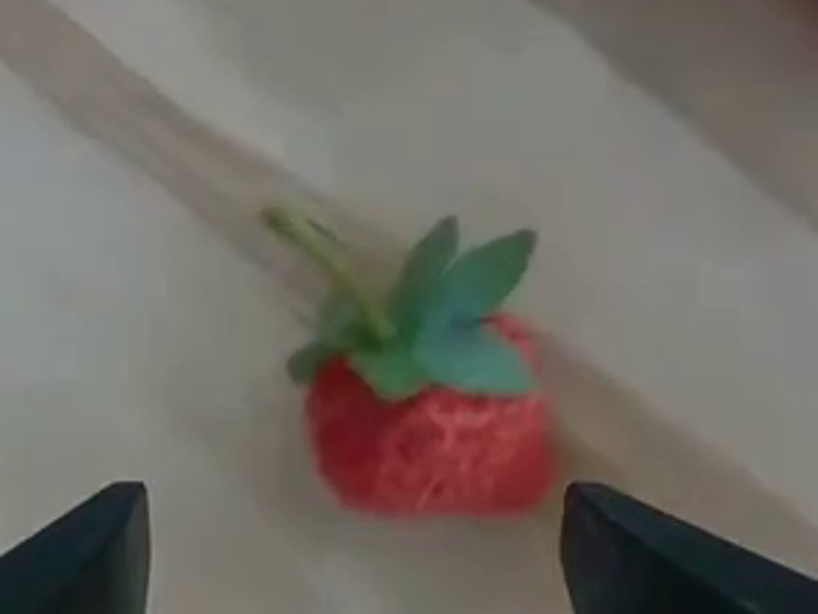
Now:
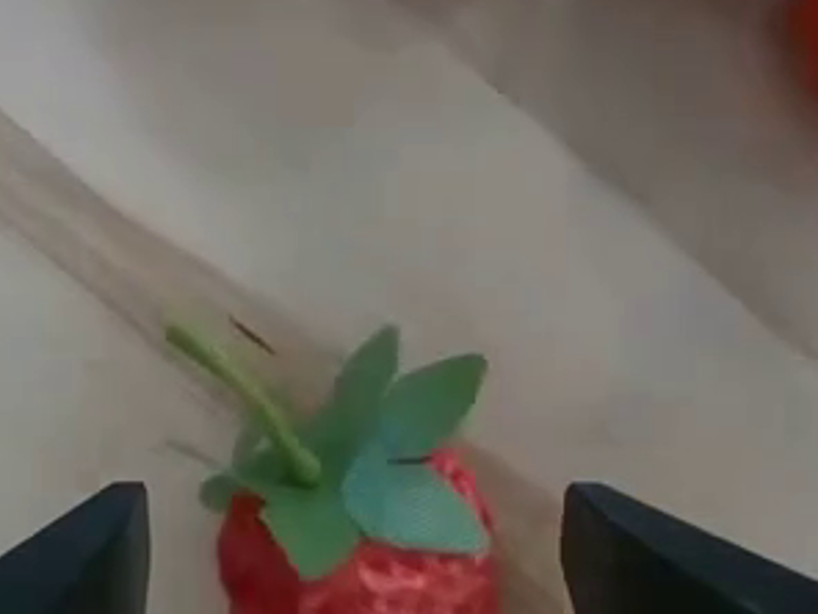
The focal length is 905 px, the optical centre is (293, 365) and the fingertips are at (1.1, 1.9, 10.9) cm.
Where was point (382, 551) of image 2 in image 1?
[451, 395]
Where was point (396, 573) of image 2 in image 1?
[463, 414]
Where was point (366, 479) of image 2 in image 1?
[433, 339]
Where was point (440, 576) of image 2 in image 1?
[500, 416]
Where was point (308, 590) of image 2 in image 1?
[387, 428]
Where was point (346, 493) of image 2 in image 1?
[417, 350]
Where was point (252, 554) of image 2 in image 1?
[336, 407]
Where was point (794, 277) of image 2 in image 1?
[809, 164]
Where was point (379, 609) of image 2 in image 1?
[449, 445]
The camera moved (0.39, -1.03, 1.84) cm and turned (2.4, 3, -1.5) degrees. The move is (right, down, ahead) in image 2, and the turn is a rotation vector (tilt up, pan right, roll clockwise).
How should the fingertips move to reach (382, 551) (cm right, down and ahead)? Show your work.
In image 1: (451, 395)
Lens distortion: small
Without the rotation = (451, 395) rotated by (-2.4, -3, 1.5) degrees = (402, 436)
Disparity in y = 436 - 551 = -115 px
Pixels from centre = 436 - 365 = 71 px
Depth = (focal length * move down - pixels from centre * move ahead) / disparity = (905 * (-1.03) - 71 * 1.84) / (-115) = (-932.15 - 130.64) / (-115) = -1062.79 / (-115) = 9.2 cm
Right of the camera = (x - centre x) * depth / focal length = (382 - 293) * 9.2 / 905 = 0.9 cm
Down from the camera = (y - centre y) * depth / focal length = (551 - 365) * 9.2 / 905 = 1.9 cm
From the fingertips = (right, down, depth) - fingertips = (0.9, 1.9, 9.2) - (1.1, 1.9, 10.9) = (-0.2, 0.0, -1.7) cm
Between the fingers? yes
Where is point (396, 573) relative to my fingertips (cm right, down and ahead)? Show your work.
In image 1: (463, 414)
Lens distortion: small
Without the rotation = (463, 414) rotated by (-2.4, -3, 1.5) degrees = (413, 455)
Disparity in y = 455 - 573 = -118 px
Pixels from centre = 455 - 365 = 90 px
Depth = (focal length * move down - pixels from centre * move ahead) / disparity = (905 * (-1.03) - 90 * 1.84) / (-118) = (-932.15 - 165.6) / (-118) = -1097.75 / (-118) = 9.3 cm
Right of the camera = (x - centre x) * depth / focal length = (396 - 293) * 9.3 / 905 = 1.1 cm
Down from the camera = (y - centre y) * depth / focal length = (573 - 365) * 9.3 / 905 = 2.1 cm
From the fingertips = (right, down, depth) - fingertips = (1.1, 2.1, 9.3) - (1.1, 1.9, 10.9) = (0.0, 0.2, -1.6) cm
Between the fingers? yes
